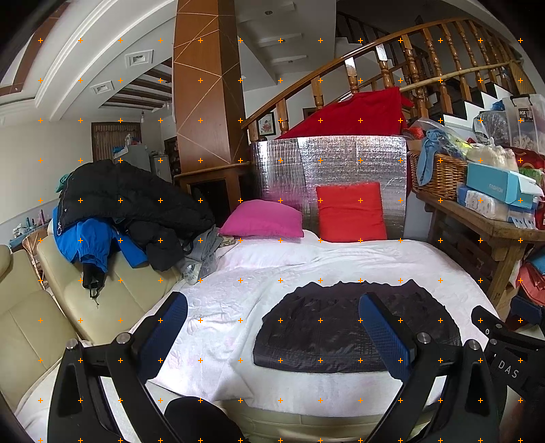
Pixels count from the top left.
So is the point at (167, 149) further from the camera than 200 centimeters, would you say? yes
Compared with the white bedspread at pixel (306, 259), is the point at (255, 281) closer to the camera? yes
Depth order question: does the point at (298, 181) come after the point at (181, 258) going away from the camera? yes
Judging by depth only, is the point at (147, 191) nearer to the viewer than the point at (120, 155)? yes
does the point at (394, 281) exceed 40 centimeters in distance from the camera yes
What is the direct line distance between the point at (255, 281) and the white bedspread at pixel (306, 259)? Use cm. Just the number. 26.4
